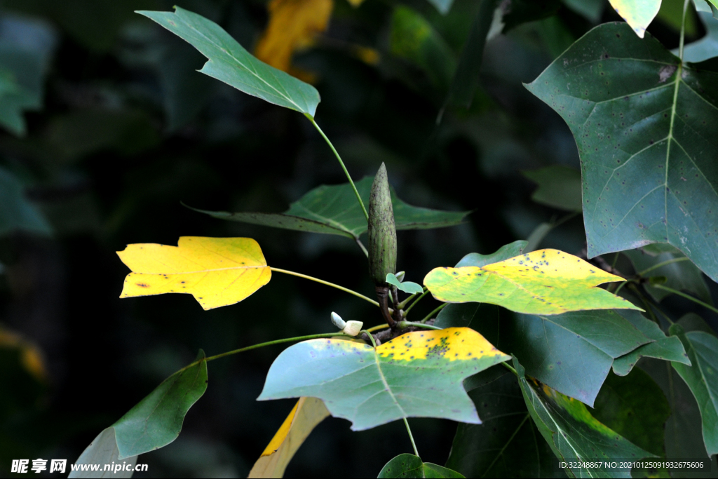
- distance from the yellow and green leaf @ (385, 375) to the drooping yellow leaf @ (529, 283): 8 centimeters.
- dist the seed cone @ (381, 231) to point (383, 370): 7 centimeters.
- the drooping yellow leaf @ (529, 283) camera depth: 33 centimeters.
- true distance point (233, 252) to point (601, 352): 20 centimeters.
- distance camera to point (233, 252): 38 centimeters.
